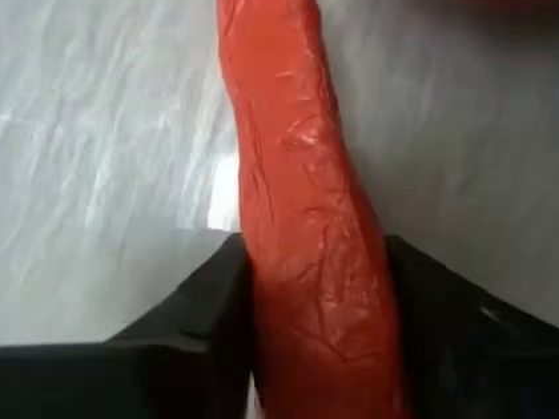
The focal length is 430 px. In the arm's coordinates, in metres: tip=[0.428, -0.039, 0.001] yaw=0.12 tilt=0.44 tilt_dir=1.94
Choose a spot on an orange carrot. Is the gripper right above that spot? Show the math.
Orange carrot: pixel (296, 168)
Going straight down, the gripper lands at: (319, 258)
Gap right in the picture ≈ -0.004 m
Gap up in the picture ≈ 0.021 m
Picture right, in the arm's axes = (cos(yaw), sin(yaw)) = (cos(0.12), sin(0.12)) = (0.993, 0.120)
Picture up, in the arm's axes = (-sin(yaw), cos(yaw)) = (-0.120, 0.993)
Move = gap right × picture right + gap up × picture up = -0.004 × (0.993, 0.120) + 0.021 × (-0.120, 0.993) = (-0.006, 0.020) m
Target = tip + move = (0.428, -0.039) + (-0.006, 0.020) = (0.422, -0.019) m
Length of the move = √((-0.006)² + 0.020²) = 0.021 m
Lined up (within 0.02 m)? 0.021 ≥ 0.02, so no
